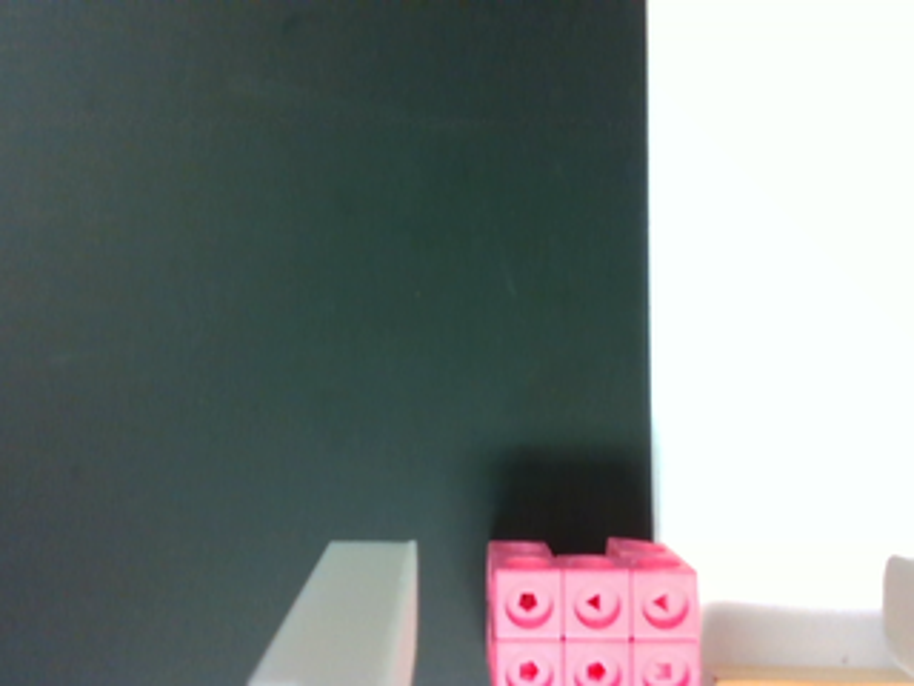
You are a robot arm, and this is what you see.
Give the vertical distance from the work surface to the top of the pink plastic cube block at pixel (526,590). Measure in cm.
Its top is 4.0 cm up.

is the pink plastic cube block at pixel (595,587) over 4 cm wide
no

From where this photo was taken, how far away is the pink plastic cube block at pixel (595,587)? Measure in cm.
Maybe 25.5 cm.

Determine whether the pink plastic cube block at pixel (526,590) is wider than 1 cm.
yes

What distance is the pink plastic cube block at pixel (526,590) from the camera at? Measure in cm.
I'd say 25.5 cm.

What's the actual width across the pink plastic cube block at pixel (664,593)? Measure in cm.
Just about 1.8 cm.

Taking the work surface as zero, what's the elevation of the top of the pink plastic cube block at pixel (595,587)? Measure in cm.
Its top is 4.0 cm up.

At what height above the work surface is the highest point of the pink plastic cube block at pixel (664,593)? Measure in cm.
Its top is 4.0 cm up.

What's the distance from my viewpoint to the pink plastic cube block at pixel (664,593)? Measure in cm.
About 25.6 cm.

